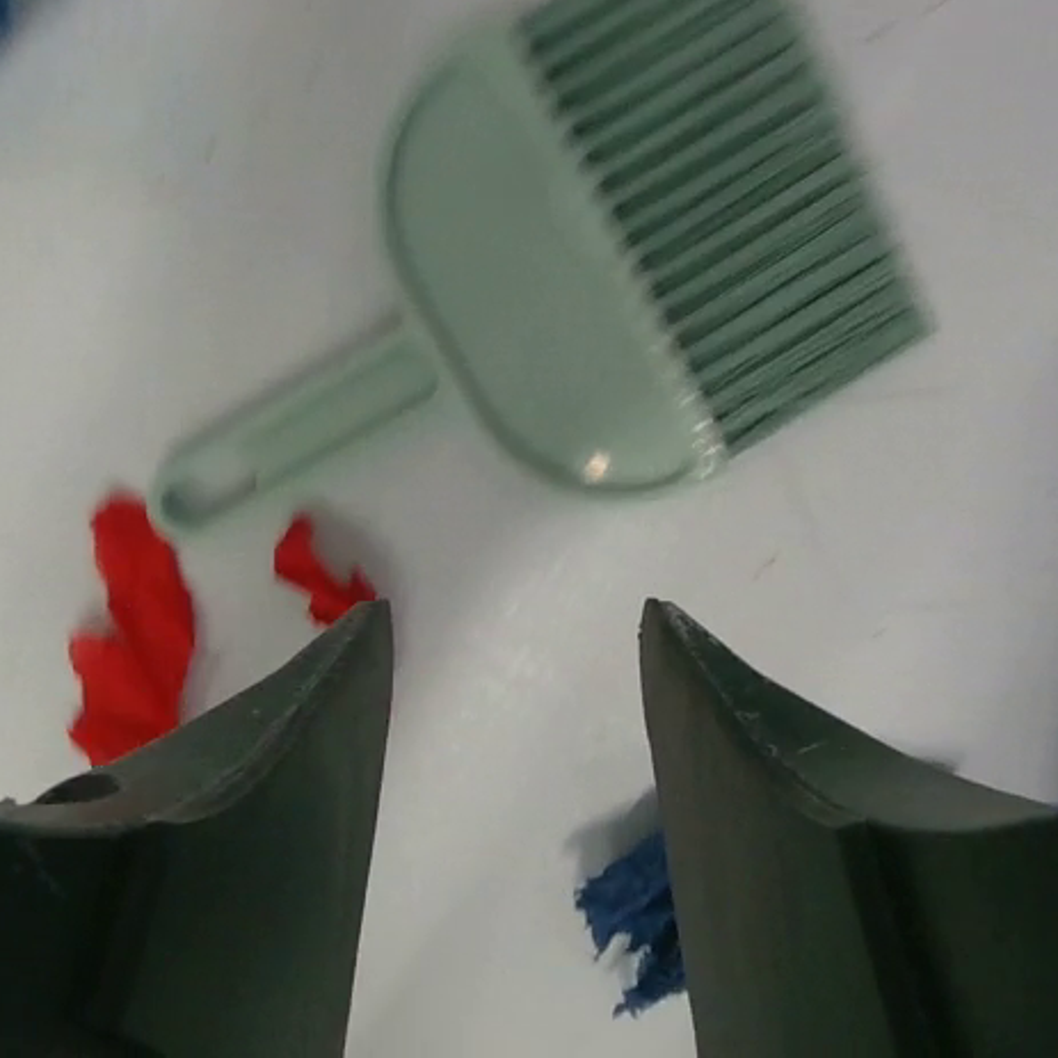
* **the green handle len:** 8cm
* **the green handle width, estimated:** 2cm
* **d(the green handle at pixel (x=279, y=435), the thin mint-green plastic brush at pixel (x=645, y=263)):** 10cm
